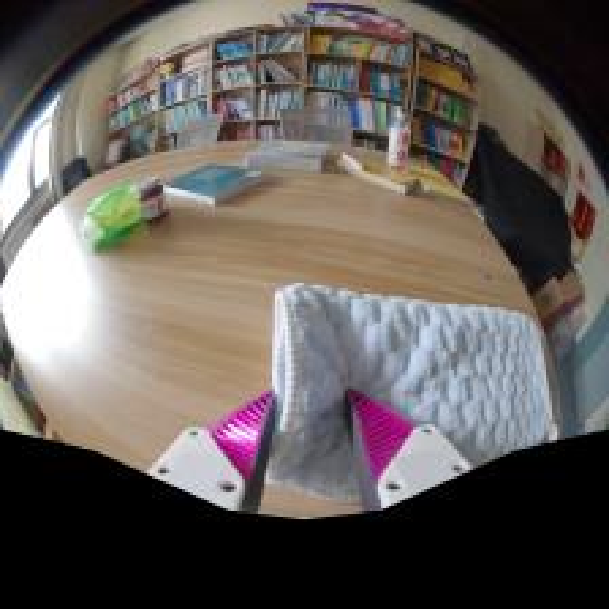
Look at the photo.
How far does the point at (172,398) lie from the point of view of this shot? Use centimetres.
Estimated at 18.5 cm.
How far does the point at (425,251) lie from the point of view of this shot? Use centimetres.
Estimated at 35.6 cm.
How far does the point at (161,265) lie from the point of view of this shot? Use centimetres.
Estimated at 30.7 cm.
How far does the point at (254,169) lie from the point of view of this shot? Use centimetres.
Estimated at 52.1 cm.
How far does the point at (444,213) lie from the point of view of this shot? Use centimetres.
Estimated at 47.5 cm.
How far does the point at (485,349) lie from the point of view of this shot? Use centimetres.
Estimated at 18.9 cm.
